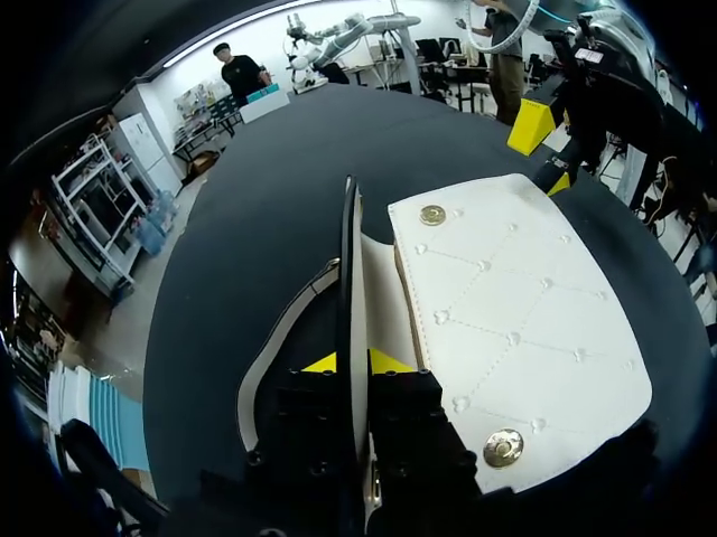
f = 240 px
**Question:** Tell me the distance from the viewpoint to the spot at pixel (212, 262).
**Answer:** 0.29m.

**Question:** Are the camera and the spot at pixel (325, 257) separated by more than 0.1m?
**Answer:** Yes.

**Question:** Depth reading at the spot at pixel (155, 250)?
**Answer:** 2.12m.

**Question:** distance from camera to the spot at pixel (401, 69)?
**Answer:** 3.58m.

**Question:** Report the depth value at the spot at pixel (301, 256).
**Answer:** 0.24m.

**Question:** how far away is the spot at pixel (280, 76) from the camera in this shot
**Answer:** 3.40m.

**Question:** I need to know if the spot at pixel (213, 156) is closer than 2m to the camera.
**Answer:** No.

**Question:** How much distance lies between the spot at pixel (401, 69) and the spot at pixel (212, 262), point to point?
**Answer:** 5.35m.

